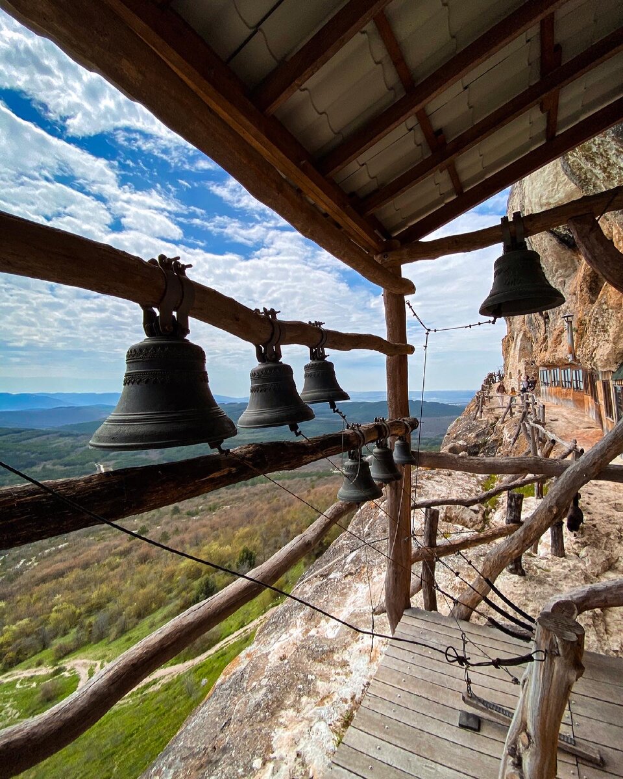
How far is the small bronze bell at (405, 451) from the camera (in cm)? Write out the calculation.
Opposite edges: (399, 436), (409, 465)
Actual span ≈ 32.3 cm
Span in the image = sqrt((409 - 399)^2 + (465 - 436)^2) = 31 px
Focal length ≈ 330 px
Distance = focal length * actual span / span in the image = 330 * 32.3 / 31 = 343.8 cm
